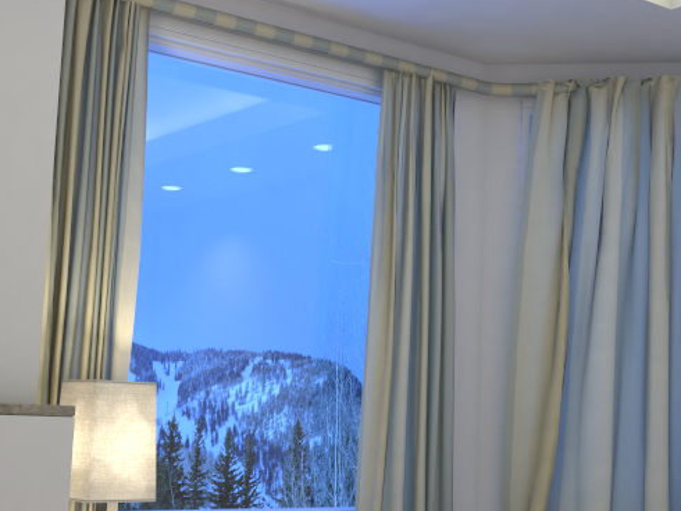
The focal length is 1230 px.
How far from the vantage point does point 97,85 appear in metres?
3.70

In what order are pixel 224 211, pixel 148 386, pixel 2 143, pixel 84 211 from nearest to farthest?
pixel 2 143 < pixel 148 386 < pixel 84 211 < pixel 224 211

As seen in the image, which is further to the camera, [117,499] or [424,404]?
[424,404]

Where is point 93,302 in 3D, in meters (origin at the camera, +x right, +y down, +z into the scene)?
(-0.72, 0.14, 3.61)

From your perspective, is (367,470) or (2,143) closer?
(2,143)

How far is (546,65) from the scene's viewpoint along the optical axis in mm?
4694

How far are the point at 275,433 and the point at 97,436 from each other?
3.17 ft

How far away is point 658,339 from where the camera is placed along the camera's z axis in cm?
435

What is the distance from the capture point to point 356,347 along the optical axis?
435 centimetres

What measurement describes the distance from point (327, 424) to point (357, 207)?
78 cm

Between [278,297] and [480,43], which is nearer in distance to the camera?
[278,297]

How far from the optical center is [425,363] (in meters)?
4.29

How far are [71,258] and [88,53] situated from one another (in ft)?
2.04

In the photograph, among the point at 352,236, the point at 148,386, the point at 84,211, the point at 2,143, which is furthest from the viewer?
the point at 352,236

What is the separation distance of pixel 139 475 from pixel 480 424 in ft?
5.33

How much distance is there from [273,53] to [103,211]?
871mm

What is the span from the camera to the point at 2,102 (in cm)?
316

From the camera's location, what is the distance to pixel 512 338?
177 inches

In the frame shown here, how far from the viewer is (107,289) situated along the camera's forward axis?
3644 millimetres

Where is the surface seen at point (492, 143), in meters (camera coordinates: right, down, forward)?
(0.58, -0.43, 4.69)

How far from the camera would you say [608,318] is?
4395 mm

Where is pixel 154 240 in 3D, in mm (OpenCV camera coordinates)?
(-586, -46, 3909)

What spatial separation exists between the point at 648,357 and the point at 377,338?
981 millimetres
